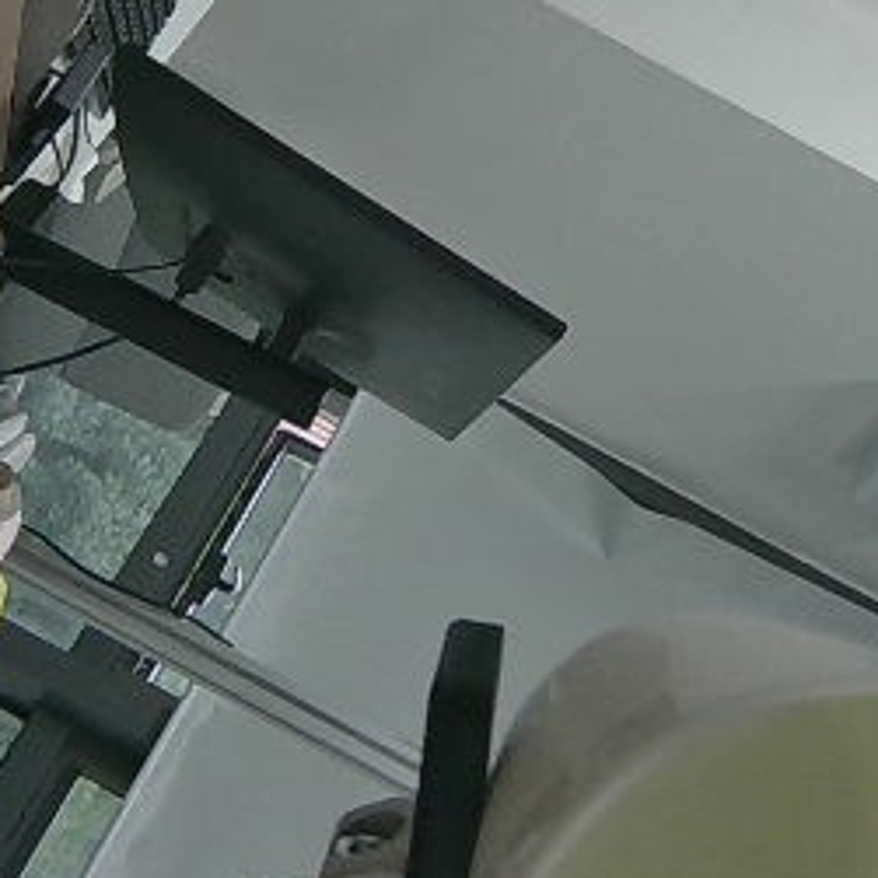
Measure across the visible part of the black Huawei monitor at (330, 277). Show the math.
Actual size ≈ 31.6 cm
Edges: (120, 142), (506, 390)
Apparent size = sqrt((506 - 120)^2 + (390 - 142)^2) = 459 px
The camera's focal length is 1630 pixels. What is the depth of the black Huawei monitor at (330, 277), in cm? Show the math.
Distance = focal length * actual size / apparent size = 1630 * 31.6 / 459 = 112.2 cm
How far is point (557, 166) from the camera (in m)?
2.589
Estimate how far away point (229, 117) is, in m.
0.967
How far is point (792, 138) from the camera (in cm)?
235.4
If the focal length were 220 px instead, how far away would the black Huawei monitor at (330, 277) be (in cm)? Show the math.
Distance = focal length * actual size / apparent size = 220 * 31.6 / 459 = 15.1 cm
